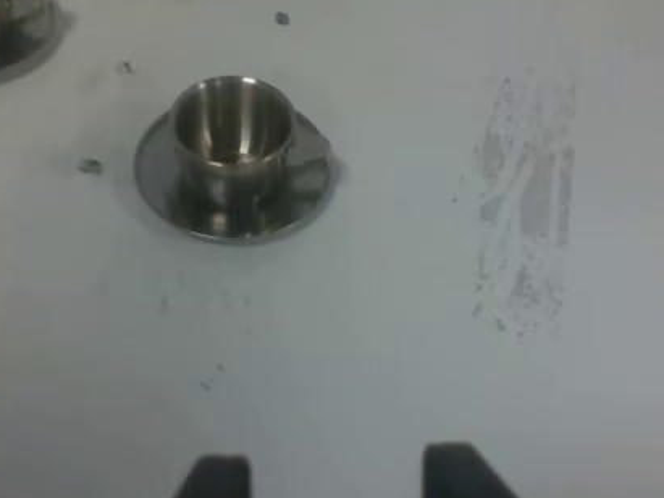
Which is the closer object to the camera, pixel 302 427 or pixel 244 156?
pixel 302 427

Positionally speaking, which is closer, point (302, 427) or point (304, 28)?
point (302, 427)

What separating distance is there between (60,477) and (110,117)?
0.198 meters

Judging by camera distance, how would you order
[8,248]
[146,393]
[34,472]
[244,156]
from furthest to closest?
[244,156]
[8,248]
[146,393]
[34,472]

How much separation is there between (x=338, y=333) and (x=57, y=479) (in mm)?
130

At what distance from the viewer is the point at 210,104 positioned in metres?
0.456

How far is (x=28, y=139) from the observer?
481 mm

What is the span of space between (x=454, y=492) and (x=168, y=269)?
34.6cm

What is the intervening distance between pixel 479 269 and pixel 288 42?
0.587 ft

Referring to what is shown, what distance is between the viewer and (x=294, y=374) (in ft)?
1.338

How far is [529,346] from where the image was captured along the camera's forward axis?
0.426 metres

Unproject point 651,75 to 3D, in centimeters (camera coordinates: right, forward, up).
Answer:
(17.4, 54.4, 9.5)

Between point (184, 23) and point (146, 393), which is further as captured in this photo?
point (184, 23)

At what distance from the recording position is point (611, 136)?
511 millimetres

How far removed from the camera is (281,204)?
454 mm

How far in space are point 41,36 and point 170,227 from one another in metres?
0.148

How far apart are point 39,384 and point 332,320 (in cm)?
12.6

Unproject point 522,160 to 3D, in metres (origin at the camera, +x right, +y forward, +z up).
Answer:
(0.096, 0.497, 0.044)

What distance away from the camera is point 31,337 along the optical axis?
41.0 cm

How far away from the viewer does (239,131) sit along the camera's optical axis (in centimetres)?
46.5

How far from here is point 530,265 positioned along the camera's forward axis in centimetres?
45.4

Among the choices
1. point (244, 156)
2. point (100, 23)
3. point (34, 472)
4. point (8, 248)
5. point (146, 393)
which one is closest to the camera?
point (34, 472)

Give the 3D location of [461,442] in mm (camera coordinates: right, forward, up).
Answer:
(52, 394, -78)
